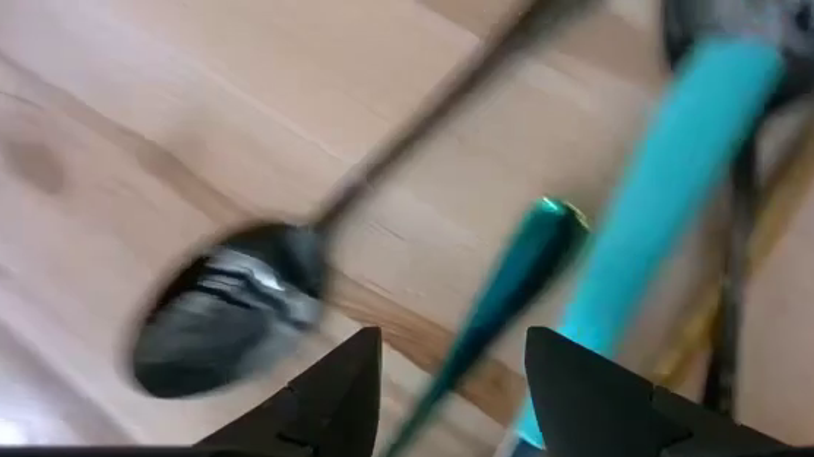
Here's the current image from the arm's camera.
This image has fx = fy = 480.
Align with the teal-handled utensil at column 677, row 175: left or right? Right for the teal-handled utensil at column 677, row 175.
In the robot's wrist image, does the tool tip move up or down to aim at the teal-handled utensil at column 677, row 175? Up, as the camera sees it.
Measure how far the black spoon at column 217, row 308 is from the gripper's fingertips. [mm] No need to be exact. 77mm away.
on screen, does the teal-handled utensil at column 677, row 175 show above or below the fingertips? The teal-handled utensil at column 677, row 175 appears above the fingertips in the picture.
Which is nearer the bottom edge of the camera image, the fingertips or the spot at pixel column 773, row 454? The spot at pixel column 773, row 454 is nearer the bottom of the camera image than the fingertips.
